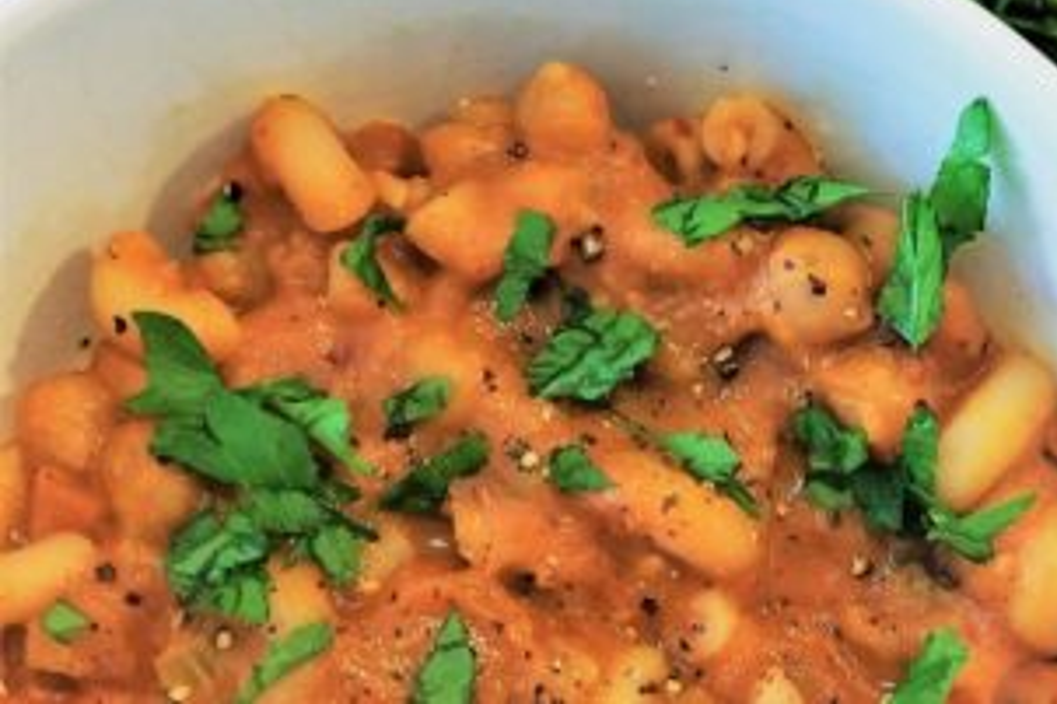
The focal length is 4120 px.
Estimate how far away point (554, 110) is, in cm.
45.2
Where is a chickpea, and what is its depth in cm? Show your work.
Position in the image: (813, 288)
Edges: (803, 229), (824, 344)
Size in the image = √((824 − 803)² + (344 − 229)²) = 117 px
Actual size ≈ 1.3 cm
Depth = focal length × actual size ÷ size in the image = 4120 × 1.3 ÷ 117 = 45.8 cm
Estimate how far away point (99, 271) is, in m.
0.447
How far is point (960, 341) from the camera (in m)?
0.454
